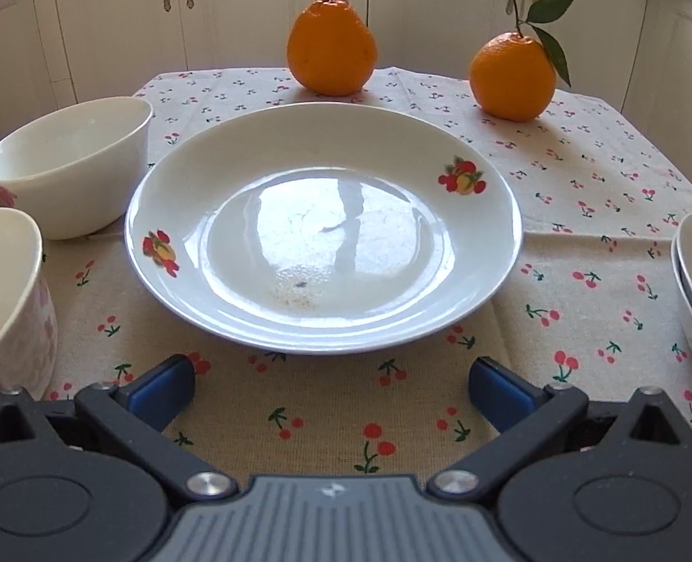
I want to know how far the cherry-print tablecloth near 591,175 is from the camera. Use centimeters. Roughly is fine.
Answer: The range from the camera to the cherry-print tablecloth near 591,175 is 28 cm.
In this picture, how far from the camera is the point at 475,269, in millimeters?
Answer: Looking through the camera, the point at 475,269 is about 176 mm away.
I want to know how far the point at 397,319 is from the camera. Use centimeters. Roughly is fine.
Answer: In this image, the depth of the point at 397,319 is roughly 17 cm.
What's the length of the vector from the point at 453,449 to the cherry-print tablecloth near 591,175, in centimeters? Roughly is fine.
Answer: Taking depth into account, the point at 453,449 and the cherry-print tablecloth near 591,175 are 26 cm apart.
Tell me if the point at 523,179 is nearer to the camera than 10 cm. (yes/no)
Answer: no
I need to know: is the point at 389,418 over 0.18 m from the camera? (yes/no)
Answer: no
